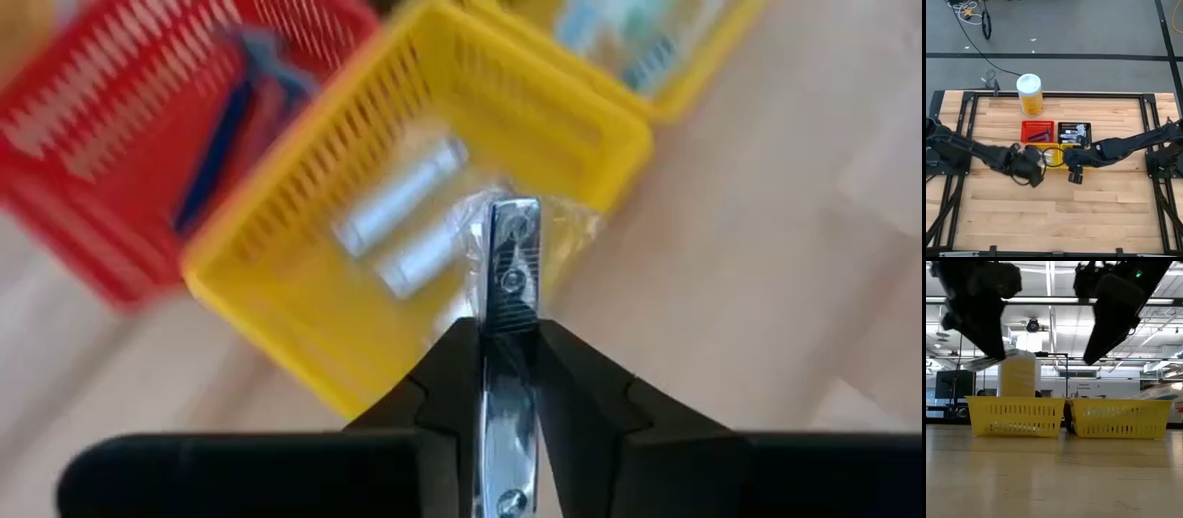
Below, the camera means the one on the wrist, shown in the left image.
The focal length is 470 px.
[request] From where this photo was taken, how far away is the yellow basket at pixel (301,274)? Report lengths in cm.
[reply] around 22.5 centimeters
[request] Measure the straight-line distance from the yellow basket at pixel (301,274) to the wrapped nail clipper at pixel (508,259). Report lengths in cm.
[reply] around 15.4 centimeters
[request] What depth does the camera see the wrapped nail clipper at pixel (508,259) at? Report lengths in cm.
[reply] around 9.9 centimeters
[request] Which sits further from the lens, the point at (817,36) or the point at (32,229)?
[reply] the point at (817,36)
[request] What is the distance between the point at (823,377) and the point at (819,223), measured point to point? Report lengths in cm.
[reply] around 7.4 centimeters
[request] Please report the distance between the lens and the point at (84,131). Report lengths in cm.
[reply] around 22.7 centimeters
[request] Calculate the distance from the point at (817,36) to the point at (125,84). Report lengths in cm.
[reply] around 35.8 centimeters
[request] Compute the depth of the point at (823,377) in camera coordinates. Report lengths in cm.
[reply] around 21.4 centimeters
